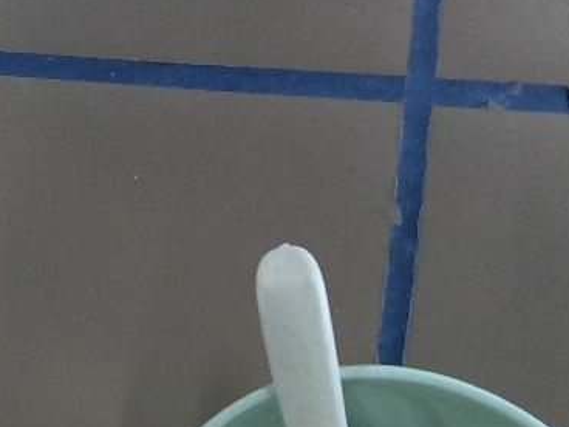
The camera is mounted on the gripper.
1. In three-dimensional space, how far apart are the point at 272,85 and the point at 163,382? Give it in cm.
11.3 cm
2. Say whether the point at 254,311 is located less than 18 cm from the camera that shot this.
No
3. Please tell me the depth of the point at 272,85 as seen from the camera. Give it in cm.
26.0 cm
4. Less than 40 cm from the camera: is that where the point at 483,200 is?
Yes
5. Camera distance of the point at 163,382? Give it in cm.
24.8 cm
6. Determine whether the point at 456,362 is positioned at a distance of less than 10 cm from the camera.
No
